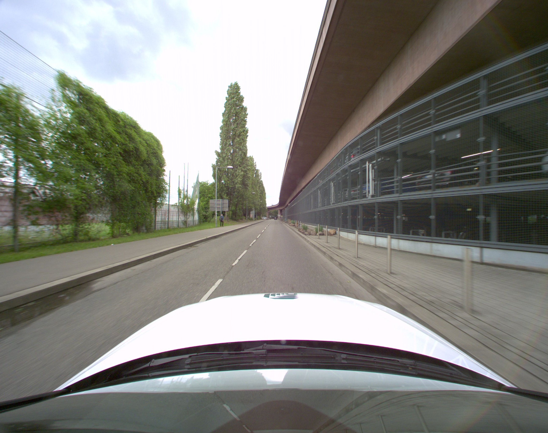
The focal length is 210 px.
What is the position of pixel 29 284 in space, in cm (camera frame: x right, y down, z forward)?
(-524, 145, 433)

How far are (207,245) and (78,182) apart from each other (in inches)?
270

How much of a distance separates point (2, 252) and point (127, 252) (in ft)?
13.8

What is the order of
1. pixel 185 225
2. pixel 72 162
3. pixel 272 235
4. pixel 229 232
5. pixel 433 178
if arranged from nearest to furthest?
pixel 433 178 < pixel 72 162 < pixel 272 235 < pixel 229 232 < pixel 185 225

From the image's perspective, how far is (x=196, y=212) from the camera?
29198 millimetres

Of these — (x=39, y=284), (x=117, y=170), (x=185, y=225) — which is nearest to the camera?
(x=39, y=284)

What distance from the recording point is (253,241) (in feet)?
44.2

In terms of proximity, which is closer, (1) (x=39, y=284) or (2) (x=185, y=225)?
(1) (x=39, y=284)

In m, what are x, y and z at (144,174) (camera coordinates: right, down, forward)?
(-9.61, -2.90, 14.80)

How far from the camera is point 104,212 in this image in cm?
1213

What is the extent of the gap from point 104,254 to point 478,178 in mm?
13576

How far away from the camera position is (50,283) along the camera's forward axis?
179 inches

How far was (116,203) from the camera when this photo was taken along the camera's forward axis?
13.1 m

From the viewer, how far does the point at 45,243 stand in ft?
29.5

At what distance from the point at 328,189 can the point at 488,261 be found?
1268cm

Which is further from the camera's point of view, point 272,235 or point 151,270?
point 272,235

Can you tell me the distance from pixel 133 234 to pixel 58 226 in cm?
520

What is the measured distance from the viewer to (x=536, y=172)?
5892 millimetres

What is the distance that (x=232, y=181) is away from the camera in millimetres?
40970

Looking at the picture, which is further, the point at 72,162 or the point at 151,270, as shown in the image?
the point at 72,162

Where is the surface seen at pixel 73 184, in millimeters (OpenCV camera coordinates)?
(-9854, -1460, 9864)

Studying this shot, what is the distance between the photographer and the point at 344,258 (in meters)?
6.66

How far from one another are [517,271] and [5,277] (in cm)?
1275
